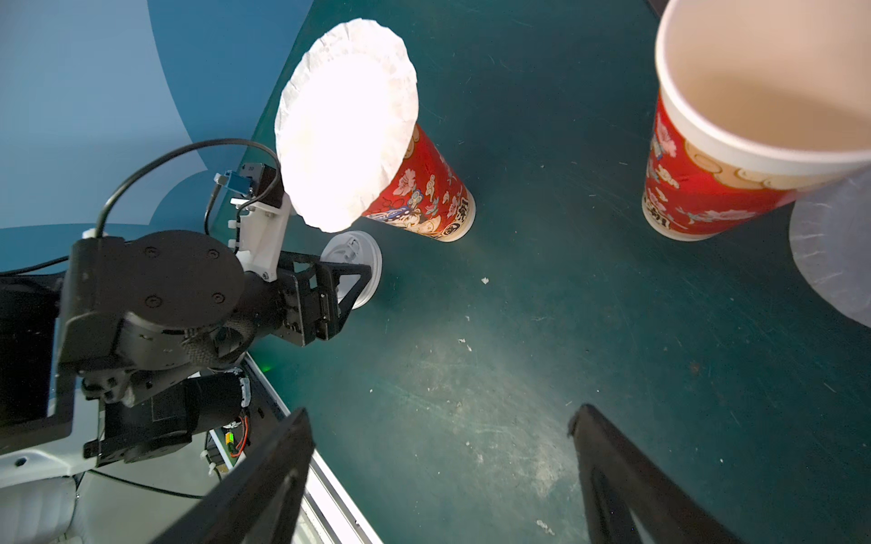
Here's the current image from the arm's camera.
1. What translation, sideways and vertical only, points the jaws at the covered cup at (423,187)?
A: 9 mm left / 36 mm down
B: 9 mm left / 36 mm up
B: 9 mm left / 36 mm up
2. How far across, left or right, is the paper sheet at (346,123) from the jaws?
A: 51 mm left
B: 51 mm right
A: 51 mm left
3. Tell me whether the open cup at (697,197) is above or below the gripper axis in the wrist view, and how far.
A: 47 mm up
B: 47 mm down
A: 47 mm up
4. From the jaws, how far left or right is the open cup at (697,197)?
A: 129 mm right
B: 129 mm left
A: 129 mm right
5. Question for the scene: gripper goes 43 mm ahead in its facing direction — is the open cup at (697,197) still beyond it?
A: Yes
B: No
A: Yes
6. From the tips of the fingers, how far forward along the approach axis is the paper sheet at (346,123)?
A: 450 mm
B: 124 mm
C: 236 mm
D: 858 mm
B: 124 mm
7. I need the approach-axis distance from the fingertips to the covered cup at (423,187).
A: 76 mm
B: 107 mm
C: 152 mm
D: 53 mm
C: 152 mm
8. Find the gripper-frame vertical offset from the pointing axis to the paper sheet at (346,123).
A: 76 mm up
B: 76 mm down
A: 76 mm up
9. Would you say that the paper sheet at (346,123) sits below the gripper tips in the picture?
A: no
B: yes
A: no
